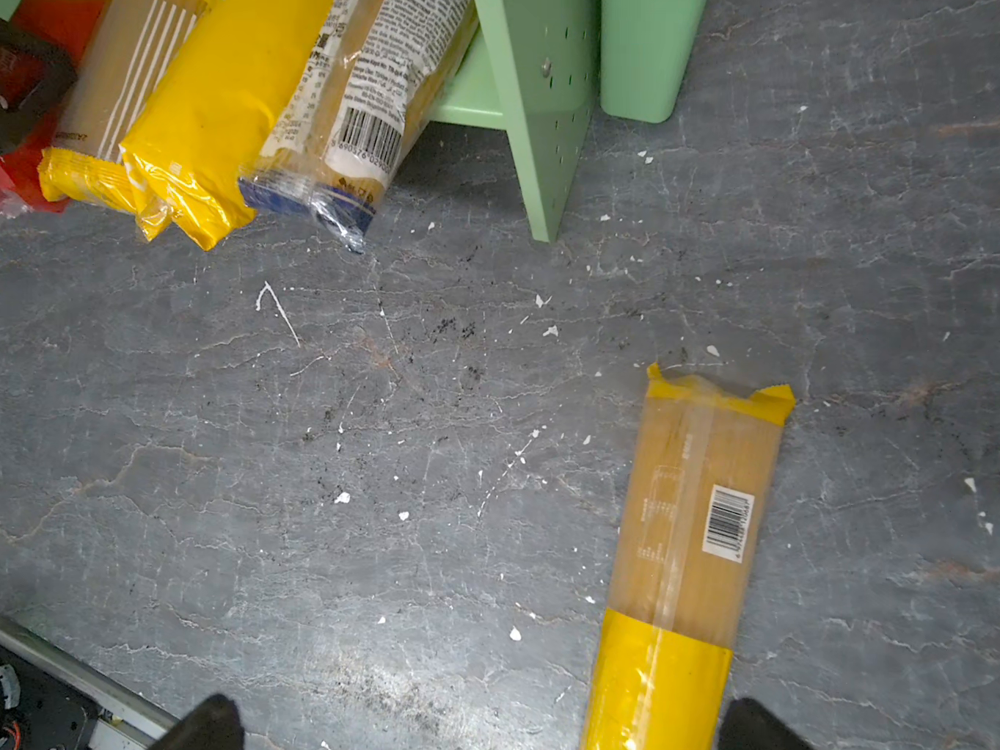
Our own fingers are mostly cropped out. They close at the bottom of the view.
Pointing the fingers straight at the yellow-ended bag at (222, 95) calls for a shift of 13.9 cm left and 12.2 cm up.
